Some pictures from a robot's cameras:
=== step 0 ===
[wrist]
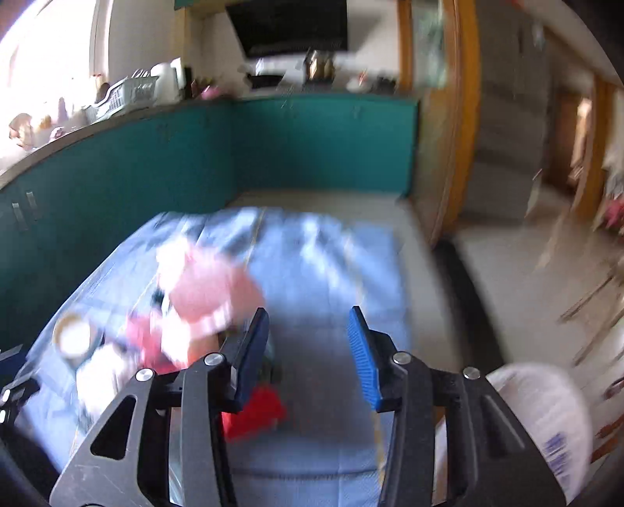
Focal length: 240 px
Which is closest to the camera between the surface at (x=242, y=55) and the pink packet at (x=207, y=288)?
The pink packet at (x=207, y=288), I think.
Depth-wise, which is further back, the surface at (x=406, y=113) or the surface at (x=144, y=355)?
That's the surface at (x=406, y=113).
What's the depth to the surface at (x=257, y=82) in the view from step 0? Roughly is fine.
That's 144 cm.
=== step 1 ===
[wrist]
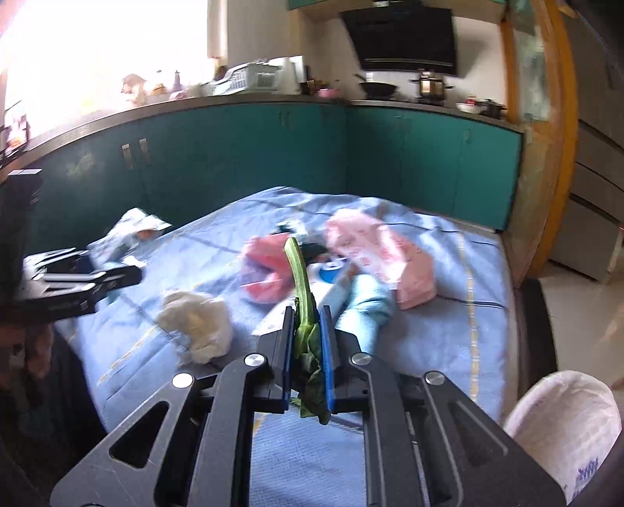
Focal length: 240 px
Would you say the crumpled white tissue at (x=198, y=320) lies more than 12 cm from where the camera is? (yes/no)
Yes.
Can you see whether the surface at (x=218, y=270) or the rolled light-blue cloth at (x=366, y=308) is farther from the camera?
I think the surface at (x=218, y=270).
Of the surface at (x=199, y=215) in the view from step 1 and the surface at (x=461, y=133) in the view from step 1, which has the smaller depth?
Looks like the surface at (x=199, y=215) in the view from step 1.
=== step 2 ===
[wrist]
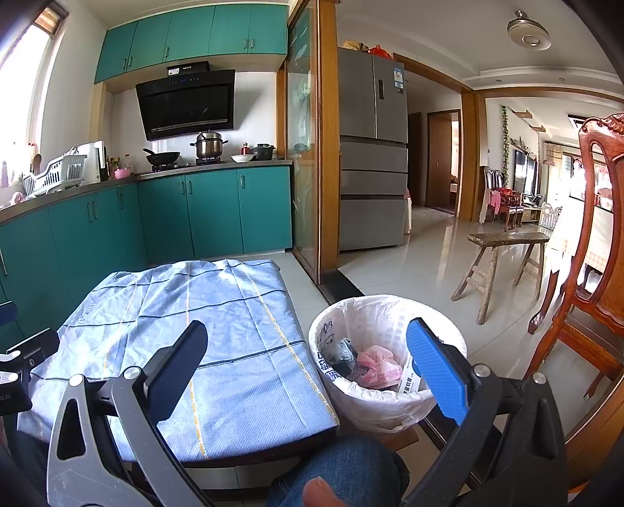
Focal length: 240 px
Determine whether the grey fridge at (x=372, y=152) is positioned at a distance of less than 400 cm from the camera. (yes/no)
Yes.
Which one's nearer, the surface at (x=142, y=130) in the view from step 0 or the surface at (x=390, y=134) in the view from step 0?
The surface at (x=142, y=130) in the view from step 0 is the nearer one.
